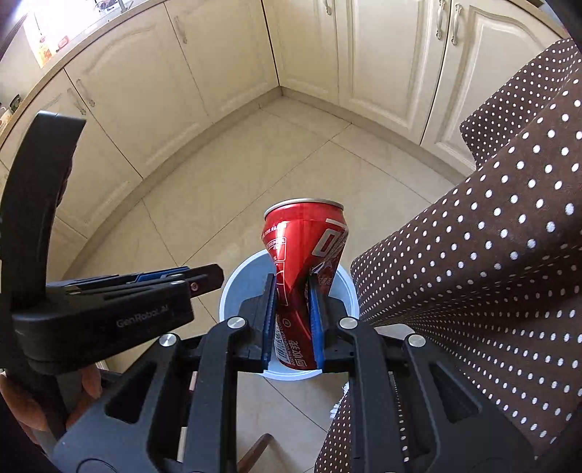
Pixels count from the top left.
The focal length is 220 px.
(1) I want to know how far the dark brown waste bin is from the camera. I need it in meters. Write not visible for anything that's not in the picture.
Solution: not visible
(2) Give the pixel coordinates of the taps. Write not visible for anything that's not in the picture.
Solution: not visible
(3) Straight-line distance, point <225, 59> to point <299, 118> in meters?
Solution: Around 0.468 m.
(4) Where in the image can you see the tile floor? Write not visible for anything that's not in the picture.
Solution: <255, 171>
